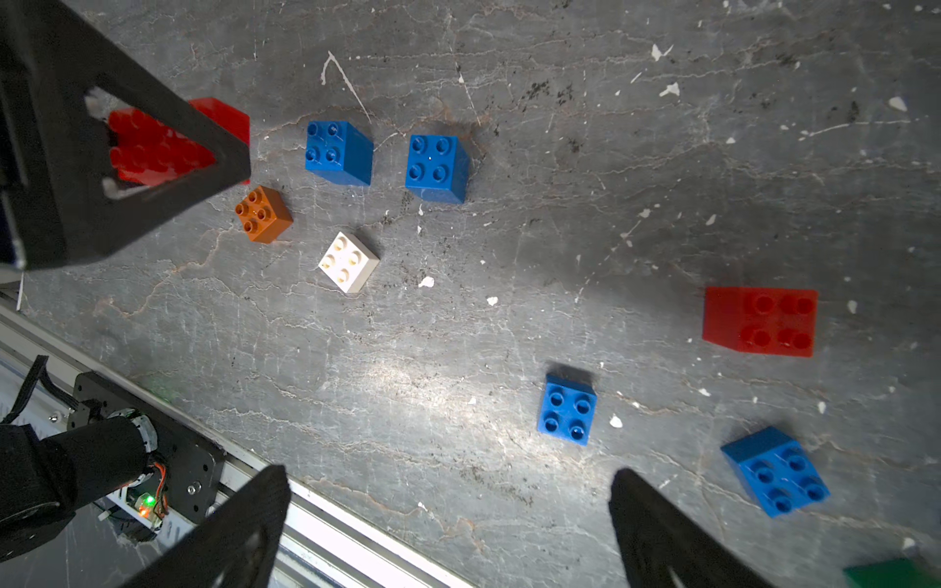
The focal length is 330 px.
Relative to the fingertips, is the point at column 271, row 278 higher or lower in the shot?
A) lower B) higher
B) higher
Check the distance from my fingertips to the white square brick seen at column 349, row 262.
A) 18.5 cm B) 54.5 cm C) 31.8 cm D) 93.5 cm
A) 18.5 cm
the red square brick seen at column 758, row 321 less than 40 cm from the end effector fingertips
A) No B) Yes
B) Yes
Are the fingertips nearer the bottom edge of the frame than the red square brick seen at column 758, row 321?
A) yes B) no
A) yes
